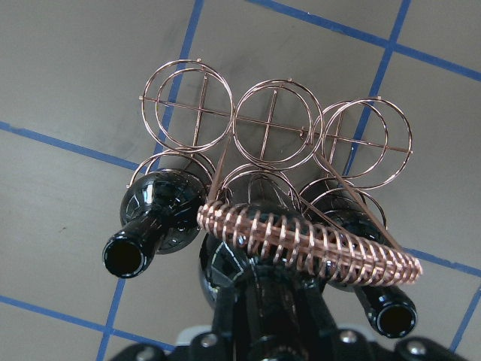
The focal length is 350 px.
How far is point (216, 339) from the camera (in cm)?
11.3
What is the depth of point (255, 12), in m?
0.416
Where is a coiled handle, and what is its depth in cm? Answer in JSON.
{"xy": [308, 241], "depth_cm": 13.6}
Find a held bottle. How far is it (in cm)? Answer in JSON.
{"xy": [248, 278], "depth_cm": 14.9}
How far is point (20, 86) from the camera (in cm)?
43.3
